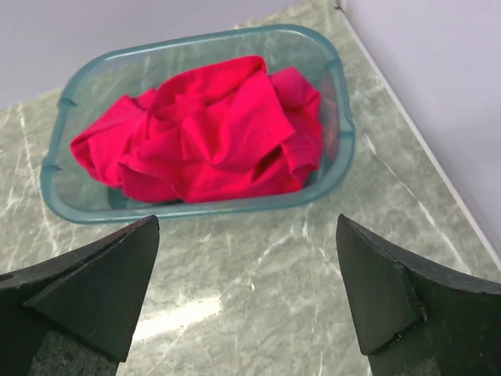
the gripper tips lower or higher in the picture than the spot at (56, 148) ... Lower.
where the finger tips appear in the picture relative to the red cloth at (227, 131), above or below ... Below.
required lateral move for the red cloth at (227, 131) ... Left.
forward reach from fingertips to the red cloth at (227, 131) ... 19.1 cm.
